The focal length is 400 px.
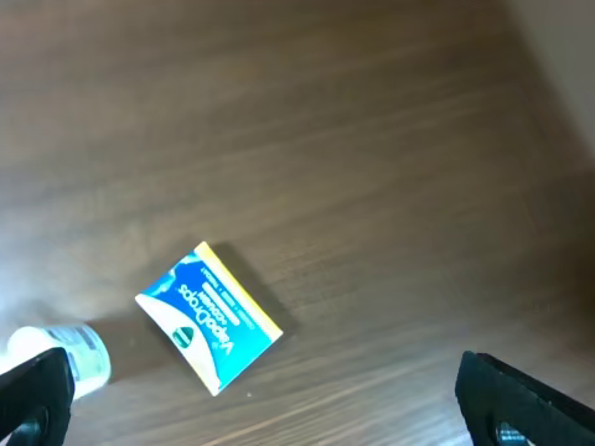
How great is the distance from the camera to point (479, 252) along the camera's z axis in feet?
1.39

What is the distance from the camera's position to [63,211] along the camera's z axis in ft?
1.29

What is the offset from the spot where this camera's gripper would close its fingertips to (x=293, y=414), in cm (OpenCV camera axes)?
(0.1, 14.2, 27.5)

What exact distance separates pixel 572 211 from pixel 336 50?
0.31 meters

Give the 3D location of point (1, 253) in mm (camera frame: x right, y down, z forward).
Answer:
(-291, 30, 377)

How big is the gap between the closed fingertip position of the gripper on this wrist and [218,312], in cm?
27.0

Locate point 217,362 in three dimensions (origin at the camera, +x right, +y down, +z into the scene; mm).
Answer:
(-69, 120, 344)

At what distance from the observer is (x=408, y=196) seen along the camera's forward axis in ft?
1.41

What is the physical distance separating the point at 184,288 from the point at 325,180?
0.18 metres

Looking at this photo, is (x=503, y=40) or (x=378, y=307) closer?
(x=378, y=307)

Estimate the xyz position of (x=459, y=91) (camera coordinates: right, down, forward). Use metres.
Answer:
(0.183, -0.150, 0.465)

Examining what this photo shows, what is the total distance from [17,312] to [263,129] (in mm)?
302

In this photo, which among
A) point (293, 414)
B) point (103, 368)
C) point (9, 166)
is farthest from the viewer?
point (9, 166)

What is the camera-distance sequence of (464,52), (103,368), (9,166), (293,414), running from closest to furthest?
1. (103,368)
2. (293,414)
3. (9,166)
4. (464,52)

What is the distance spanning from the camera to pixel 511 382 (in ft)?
0.26

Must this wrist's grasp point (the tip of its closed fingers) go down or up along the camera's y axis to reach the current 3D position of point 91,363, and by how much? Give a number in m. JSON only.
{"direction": "down", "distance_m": 0.082}

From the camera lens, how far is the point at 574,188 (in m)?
0.45

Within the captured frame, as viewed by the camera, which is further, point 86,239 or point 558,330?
point 558,330

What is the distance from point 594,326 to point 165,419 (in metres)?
0.43

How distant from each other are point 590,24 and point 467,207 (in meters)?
0.23

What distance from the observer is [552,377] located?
1.320 feet

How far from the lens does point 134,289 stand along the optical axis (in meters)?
0.38

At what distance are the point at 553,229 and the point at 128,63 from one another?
1.623ft

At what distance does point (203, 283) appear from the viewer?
0.36m

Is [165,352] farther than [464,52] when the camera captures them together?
No

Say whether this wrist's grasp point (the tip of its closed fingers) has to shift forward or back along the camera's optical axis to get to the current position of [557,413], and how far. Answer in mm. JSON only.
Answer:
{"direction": "back", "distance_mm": 28}

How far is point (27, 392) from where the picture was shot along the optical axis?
0.07 meters
